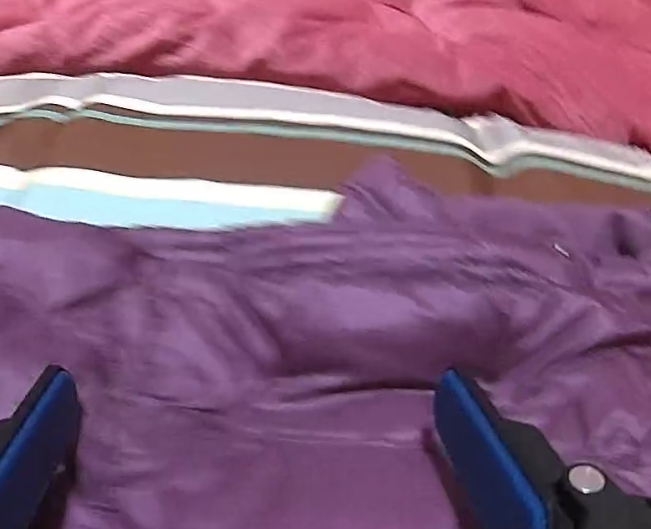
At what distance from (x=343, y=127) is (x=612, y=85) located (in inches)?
13.91

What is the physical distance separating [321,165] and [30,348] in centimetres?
18.7

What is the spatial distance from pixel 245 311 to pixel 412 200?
96 millimetres

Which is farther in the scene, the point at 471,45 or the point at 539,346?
the point at 471,45

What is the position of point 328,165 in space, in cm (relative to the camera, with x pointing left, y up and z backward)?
(-0.2, 5.3, -27.2)

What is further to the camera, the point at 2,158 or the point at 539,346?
the point at 2,158

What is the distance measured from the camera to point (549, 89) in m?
0.445

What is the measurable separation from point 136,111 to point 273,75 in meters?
0.168

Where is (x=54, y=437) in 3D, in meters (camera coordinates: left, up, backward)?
(0.055, -0.037, -0.091)

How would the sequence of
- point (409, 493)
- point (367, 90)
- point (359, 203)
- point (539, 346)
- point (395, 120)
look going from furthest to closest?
point (367, 90), point (395, 120), point (359, 203), point (539, 346), point (409, 493)

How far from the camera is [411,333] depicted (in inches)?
5.22

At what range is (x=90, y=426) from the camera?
0.367 feet

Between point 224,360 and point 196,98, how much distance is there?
0.784 ft

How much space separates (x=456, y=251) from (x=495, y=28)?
447 mm

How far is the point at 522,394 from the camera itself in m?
0.137

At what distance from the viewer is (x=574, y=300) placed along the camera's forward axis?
0.146m

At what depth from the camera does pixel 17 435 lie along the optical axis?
0.077 metres

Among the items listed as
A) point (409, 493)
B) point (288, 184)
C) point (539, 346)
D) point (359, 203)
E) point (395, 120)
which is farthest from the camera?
point (395, 120)

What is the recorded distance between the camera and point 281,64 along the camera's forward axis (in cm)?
43.7

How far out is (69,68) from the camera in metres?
0.440

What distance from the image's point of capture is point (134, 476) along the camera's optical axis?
0.347 ft

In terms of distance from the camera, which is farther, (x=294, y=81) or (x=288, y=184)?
(x=294, y=81)

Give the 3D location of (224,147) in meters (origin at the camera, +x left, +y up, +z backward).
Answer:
(0.057, 0.066, -0.282)
